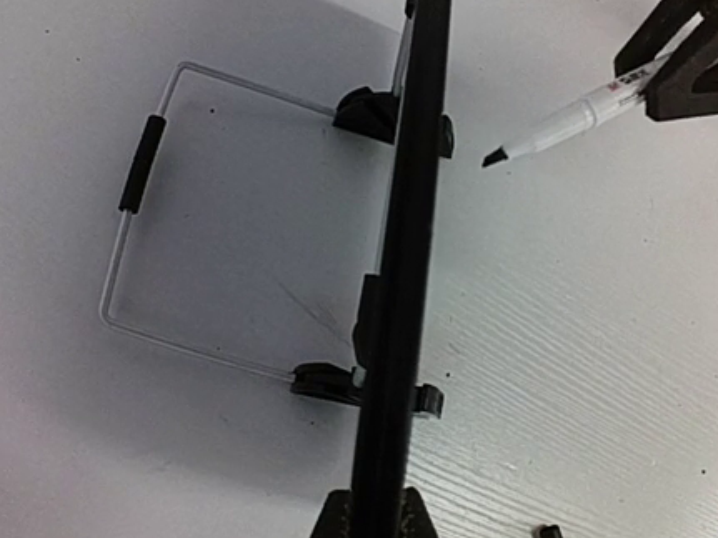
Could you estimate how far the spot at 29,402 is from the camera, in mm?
Looks like 236 millimeters.
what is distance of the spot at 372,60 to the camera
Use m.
The depth is 0.359 meters.
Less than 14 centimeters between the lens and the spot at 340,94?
No
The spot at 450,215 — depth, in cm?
The spot at 450,215 sits about 33.1 centimeters away.
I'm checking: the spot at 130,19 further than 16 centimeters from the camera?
Yes
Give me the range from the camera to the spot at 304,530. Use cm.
The camera is 25.2 centimeters from the spot at 304,530.
